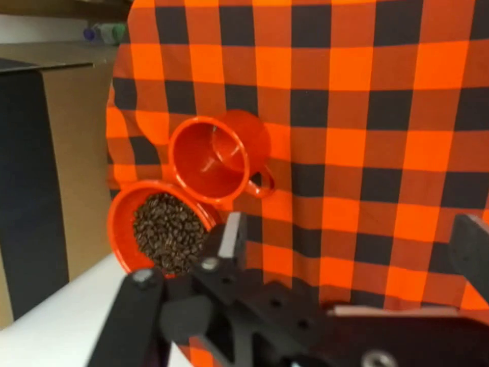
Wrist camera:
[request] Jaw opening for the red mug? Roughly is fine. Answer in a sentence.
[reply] The true width of the red mug is 11 cm.
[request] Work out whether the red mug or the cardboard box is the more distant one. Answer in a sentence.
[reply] Of the pair the red mug and the cardboard box, the one farther out is the cardboard box.
